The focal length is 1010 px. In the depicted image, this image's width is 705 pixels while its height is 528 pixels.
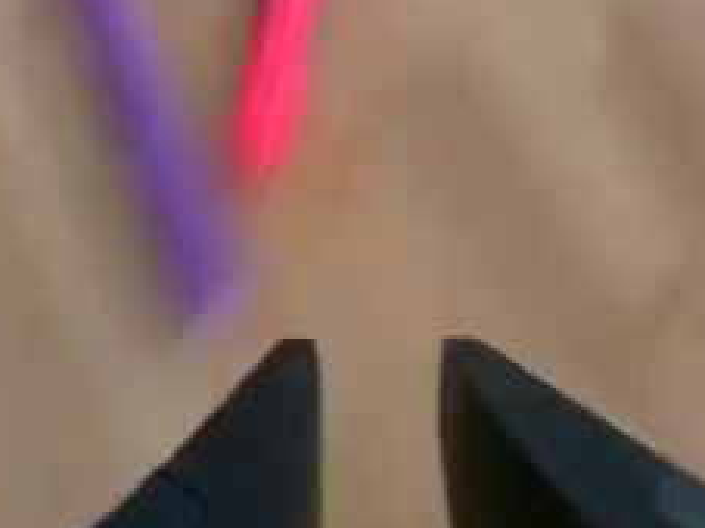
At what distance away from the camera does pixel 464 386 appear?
99 millimetres

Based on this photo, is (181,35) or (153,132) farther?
(181,35)

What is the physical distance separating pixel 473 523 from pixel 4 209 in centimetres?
20.7

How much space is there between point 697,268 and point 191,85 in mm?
150

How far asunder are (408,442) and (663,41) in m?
0.14

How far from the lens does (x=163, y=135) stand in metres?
0.26

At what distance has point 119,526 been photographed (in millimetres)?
66

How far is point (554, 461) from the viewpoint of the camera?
79 mm

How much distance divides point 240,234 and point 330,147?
36mm

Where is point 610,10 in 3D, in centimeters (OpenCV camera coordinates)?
(7.6, -7.5, 30.0)

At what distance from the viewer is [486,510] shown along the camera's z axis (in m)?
0.09

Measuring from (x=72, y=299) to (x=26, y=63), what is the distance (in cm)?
6.9

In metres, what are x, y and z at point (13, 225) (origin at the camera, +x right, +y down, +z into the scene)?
(-0.092, -0.011, 0.269)

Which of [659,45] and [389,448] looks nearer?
[389,448]

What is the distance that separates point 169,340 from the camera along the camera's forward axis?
0.27 m

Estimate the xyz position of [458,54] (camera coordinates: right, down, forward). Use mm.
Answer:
(30, -61, 293)

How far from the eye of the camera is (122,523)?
0.07 m

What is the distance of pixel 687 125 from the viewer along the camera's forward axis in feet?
0.97

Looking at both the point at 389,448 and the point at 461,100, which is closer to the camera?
the point at 389,448

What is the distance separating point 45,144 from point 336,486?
4.78 inches

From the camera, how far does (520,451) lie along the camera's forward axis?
82mm
